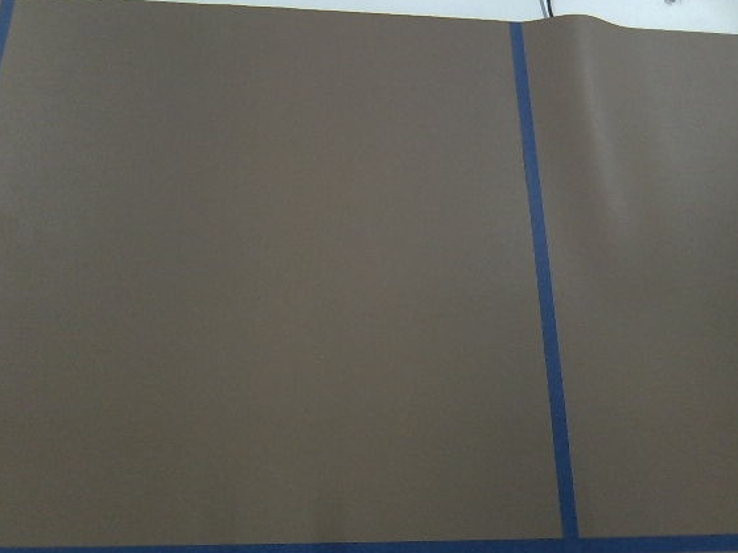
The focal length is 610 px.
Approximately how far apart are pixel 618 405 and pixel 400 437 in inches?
5.77

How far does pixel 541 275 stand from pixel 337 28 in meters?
0.252

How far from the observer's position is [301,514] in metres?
0.366

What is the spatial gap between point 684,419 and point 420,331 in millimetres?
184

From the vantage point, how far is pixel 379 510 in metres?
0.370

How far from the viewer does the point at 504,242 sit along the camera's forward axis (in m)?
0.437

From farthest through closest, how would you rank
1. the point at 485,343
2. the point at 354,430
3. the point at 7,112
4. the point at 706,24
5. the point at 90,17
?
1. the point at 706,24
2. the point at 90,17
3. the point at 7,112
4. the point at 485,343
5. the point at 354,430

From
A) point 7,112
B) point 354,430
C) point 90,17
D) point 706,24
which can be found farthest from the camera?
point 706,24

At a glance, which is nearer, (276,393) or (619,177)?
(276,393)

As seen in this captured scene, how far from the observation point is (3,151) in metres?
0.431

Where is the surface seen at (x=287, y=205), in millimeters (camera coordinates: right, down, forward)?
(-58, -50, 434)

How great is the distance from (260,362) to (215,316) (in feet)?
0.141

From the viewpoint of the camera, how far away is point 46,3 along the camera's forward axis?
0.477 m

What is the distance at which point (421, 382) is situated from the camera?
398 mm

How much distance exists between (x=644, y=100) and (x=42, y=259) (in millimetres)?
461

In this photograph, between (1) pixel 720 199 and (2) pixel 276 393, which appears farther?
(1) pixel 720 199

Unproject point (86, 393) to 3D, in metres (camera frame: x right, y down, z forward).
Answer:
(-0.174, 0.073, 0.380)

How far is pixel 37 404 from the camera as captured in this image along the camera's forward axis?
14.80 inches

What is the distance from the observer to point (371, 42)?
0.488 meters

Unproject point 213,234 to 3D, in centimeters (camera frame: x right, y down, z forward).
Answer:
(-10.7, -2.9, 42.2)

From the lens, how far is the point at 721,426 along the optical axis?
1.321ft

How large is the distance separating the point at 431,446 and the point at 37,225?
0.299 m
